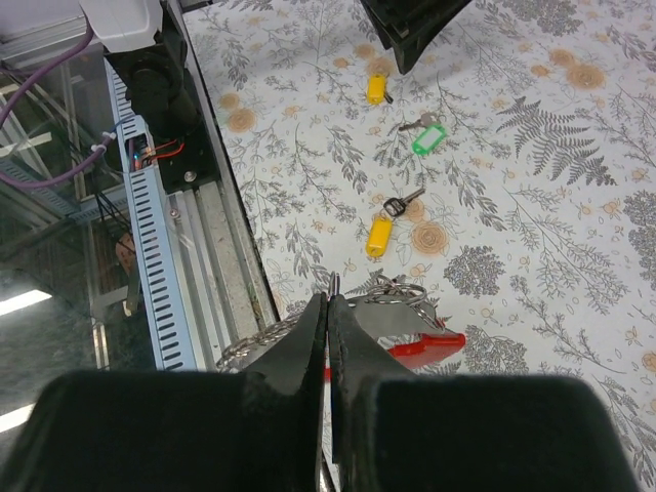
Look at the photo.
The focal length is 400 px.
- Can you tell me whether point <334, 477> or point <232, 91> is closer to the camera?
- Point <334, 477>
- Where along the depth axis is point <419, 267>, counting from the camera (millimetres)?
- 429 millimeters
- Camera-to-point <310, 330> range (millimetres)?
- 106 millimeters
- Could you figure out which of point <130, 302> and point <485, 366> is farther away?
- Point <130, 302>
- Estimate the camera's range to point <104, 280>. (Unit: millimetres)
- 460 millimeters
